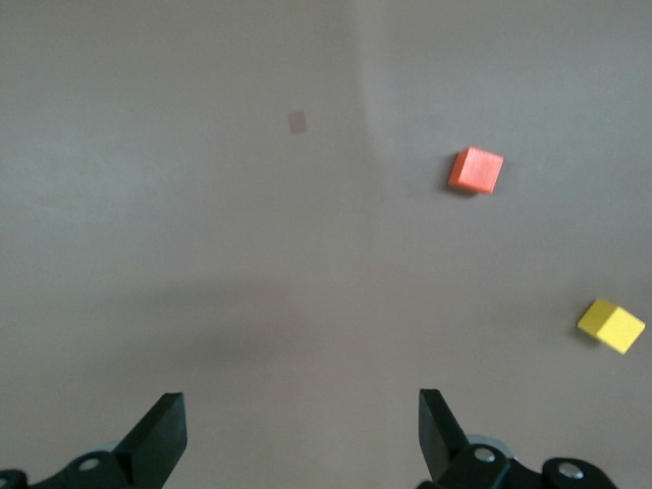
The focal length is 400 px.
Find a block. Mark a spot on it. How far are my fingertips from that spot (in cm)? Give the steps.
Where the fingertips would meet: at (304, 398), depth ≈ 16.4 cm
Block: at (605, 321), depth ≈ 55.0 cm
Forward = object depth - fingertip depth = 55.0 - 16.4 = 38.6 cm
Right of the fingertips ≈ 39.9 cm
Down from the fingertips ≈ 4.0 cm
Straight-line distance = √(forward² + right² + down²) = √(38.6² + 39.9² + 4.0²) = 55.7 cm
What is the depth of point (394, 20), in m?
0.540
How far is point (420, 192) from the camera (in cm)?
57.0
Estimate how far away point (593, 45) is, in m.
0.539
